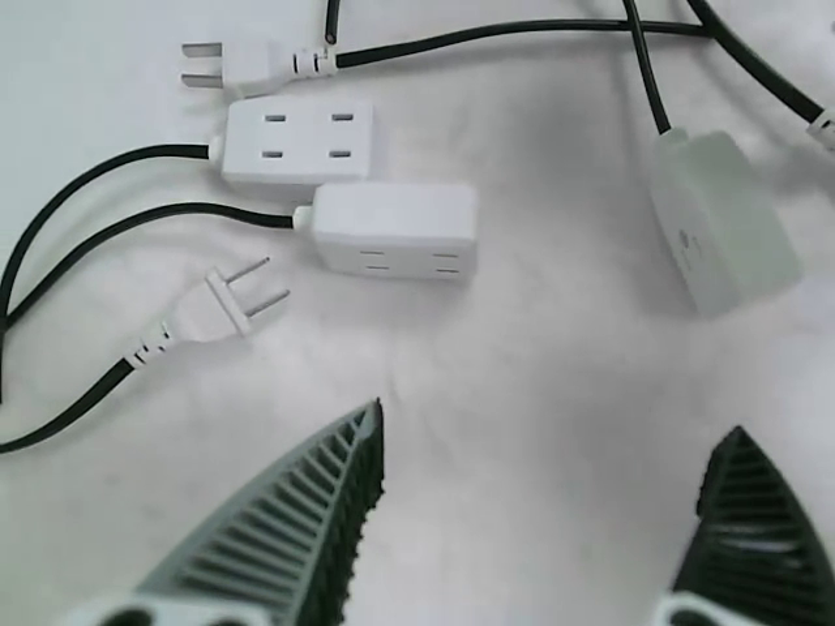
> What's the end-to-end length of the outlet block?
46 millimetres end to end.
